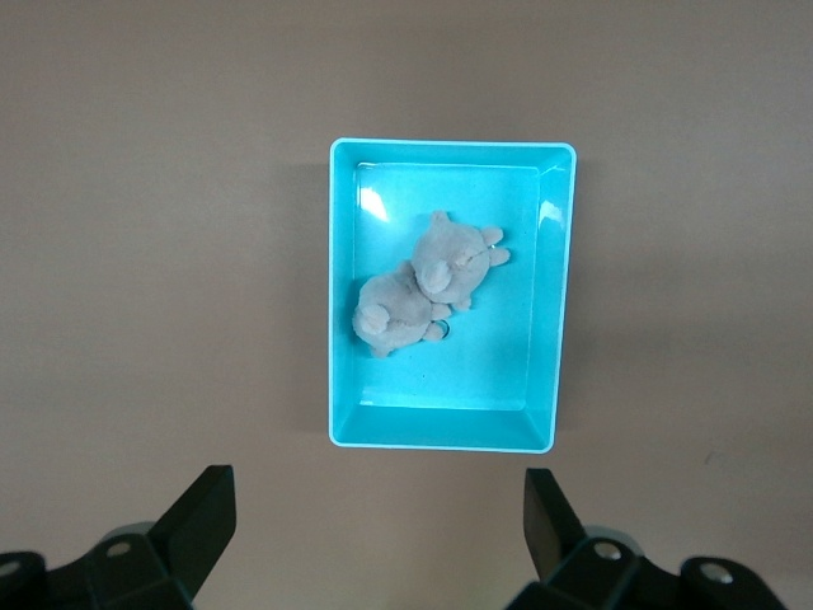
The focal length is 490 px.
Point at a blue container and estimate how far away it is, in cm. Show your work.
Location: (551, 292)
Endpoints: (445, 448), (453, 143)
Size in the image = sqrt((453 - 445)**2 + (448 - 143)**2) = 305 px
Real size ~ 32.3 cm
Depth = focal length * real size / size in the image = 490 * 32.3 / 305 = 51.9 cm
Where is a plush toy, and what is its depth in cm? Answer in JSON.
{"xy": [413, 290], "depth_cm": 55.0}
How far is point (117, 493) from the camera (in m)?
0.658
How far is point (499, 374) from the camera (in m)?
0.620
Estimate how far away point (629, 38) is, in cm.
55.3
